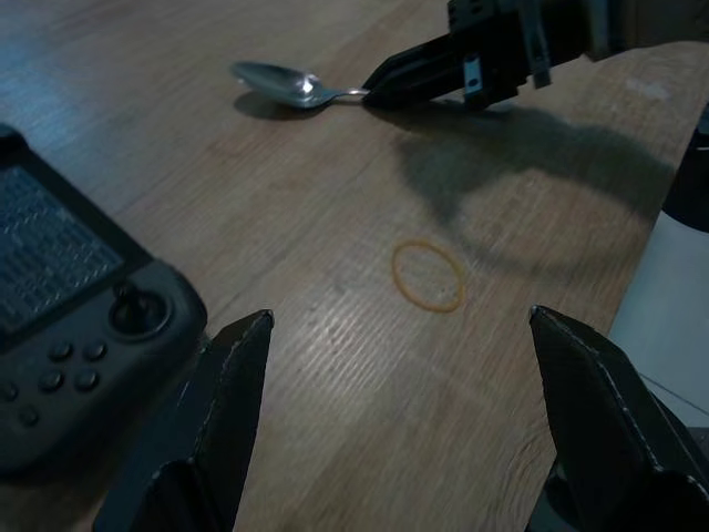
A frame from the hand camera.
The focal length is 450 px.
Has point (x=659, y=172) got more than 12 centimetres of space between it and the camera? Write 1 for yes and 0 for no.

1

Would you say point (x=72, y=493) or point (x=550, y=108) is farther from the camera?

Point (x=550, y=108)

what is distance of point (x=591, y=502) to the camera
Answer in cm.

Approximately 7.4 centimetres

